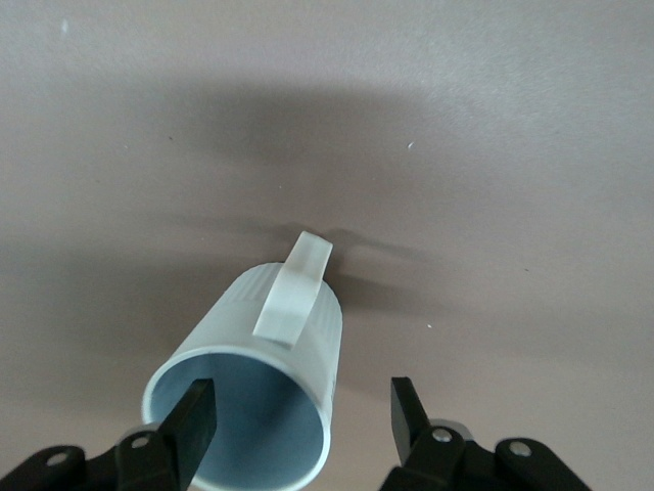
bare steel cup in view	False.
depth at pixel <42, 318>	27.8 cm.
farther object (pixel <47, 296> | pixel <171, 377>)	Pixel <47, 296>.
